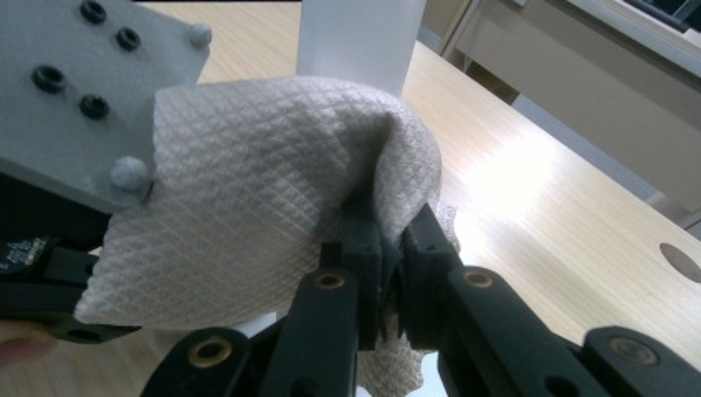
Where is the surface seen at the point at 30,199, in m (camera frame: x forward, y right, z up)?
(0.072, -0.065, 0.000)

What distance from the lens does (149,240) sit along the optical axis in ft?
0.281

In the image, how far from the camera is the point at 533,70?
1.497m

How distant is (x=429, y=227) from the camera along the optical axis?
0.084 m

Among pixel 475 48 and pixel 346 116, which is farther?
pixel 475 48

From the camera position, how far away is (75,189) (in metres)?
0.065

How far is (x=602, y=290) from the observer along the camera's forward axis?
300 mm

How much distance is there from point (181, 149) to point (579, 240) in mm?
366

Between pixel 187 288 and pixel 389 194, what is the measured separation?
0.167 feet

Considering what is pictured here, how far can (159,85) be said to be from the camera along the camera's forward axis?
0.083 m

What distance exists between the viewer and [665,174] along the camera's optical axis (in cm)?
135.3

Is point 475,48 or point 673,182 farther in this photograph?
point 475,48

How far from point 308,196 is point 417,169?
0.090ft

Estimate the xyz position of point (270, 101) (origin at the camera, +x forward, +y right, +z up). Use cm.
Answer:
(7.4, -1.6, 2.0)

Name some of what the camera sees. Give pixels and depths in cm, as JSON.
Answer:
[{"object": "white quilted paper towel", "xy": [265, 207], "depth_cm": 7.9}]

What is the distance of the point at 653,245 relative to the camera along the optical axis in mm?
384

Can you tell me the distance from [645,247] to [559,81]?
1316 millimetres

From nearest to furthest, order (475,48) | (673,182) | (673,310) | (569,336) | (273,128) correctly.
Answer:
(273,128), (569,336), (673,310), (673,182), (475,48)
